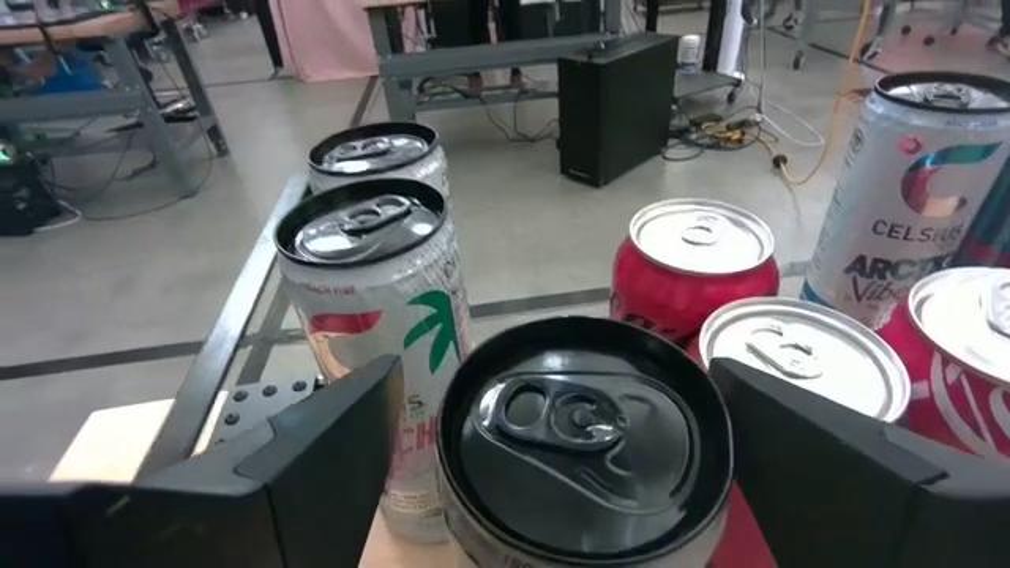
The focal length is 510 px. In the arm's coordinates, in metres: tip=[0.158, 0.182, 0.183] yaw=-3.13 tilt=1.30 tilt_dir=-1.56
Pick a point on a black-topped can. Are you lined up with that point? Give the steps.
Black-topped can: pixel (587, 447)
Where the gripper would land if lowered straight down: (556, 377)
Offset right in the picture ≈ 0.004 m
Offset up in the picture ≈ -0.020 m
Picture right, in the arm's axes = (cos(yaw), sin(yaw)) = (cos(-3.13), sin(-3.13)) = (-1.000, -0.012)
Picture up, in the arm's axes = (-sin(yaw), cos(yaw)) = (0.012, -1.000)
Move = offset right · picture right + offset up · picture up = 0.004 · (-1.000, -0.012) + (-0.020) · (0.012, -1.000) = (-0.004, 0.020) m
Goal = tip + move = (0.158, 0.182) + (-0.004, 0.020) = (0.154, 0.202) m
Length of the move = √((-0.004)² + 0.020²) = 0.02040 m
Lined up (within 0.02 m)? 0.02040 ≥ 0.02, so no
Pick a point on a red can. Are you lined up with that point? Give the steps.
Red can: pixel (944, 330)
Where the gripper would land if lowered straight down: (556, 377)
Offset right in the picture ≈ 0.115 m
Offset up in the picture ≈ 0.035 m
Picture right, in the arm's axes = (cos(yaw), sin(yaw)) = (cos(-3.13), sin(-3.13)) = (-1.000, -0.012)
Picture up, in the arm's axes = (-sin(yaw), cos(yaw)) = (0.012, -1.000)
Move = offset right · picture right + offset up · picture up = 0.115 · (-1.000, -0.012) + 0.035 · (0.012, -1.000) = (-0.115, -0.036) m
Goal = tip + move = (0.158, 0.182) + (-0.115, -0.036) = (0.043, 0.146) m
Length of the move = √((-0.115)² + (-0.036)²) = 0.121 m
Lined up (within 0.02 m)? 0.121 ≥ 0.02, so no
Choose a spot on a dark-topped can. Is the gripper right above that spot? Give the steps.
Dark-topped can: pixel (384, 149)
Where the gripper would land if lowered straight down: (556, 377)
Offset right in the picture ≈ -0.062 m
Offset up in the picture ≈ 0.126 m
Picture right, in the arm's axes = (cos(yaw), sin(yaw)) = (cos(-3.13), sin(-3.13)) = (-1.000, -0.012)
Picture up, in the arm's axes = (-sin(yaw), cos(yaw)) = (0.012, -1.000)
Move = offset right · picture right + offset up · picture up = -0.062 · (-1.000, -0.012) + 0.126 · (0.012, -1.000) = (0.064, -0.125) m
Goal = tip + move = (0.158, 0.182) + (0.064, -0.125) = (0.222, 0.057) m
Length of the move = √(0.064² + (-0.125)²) = 0.140 m
Lined up (within 0.02 m)? 0.140 ≥ 0.02, so no
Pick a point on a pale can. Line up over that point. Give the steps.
Pale can: pixel (927, 155)
Where the gripper would land if lowered straight down: (556, 377)
Offset right in the picture ≈ 0.162 m
Offset up in the picture ≈ 0.123 m
Picture right, in the arm's axes = (cos(yaw), sin(yaw)) = (cos(-3.13), sin(-3.13)) = (-1.000, -0.012)
Picture up, in the arm's axes = (-sin(yaw), cos(yaw)) = (0.012, -1.000)
Move = offset right · picture right + offset up · picture up = 0.162 · (-1.000, -0.012) + 0.123 · (0.012, -1.000) = (-0.161, -0.125) m
Goal = tip + move = (0.158, 0.182) + (-0.161, -0.125) = (-0.003, 0.057) m
Length of the move = √((-0.161)² + (-0.125)²) = 0.204 m
Lined up already (within 0.02 m)? 0.204 ≥ 0.02, so no
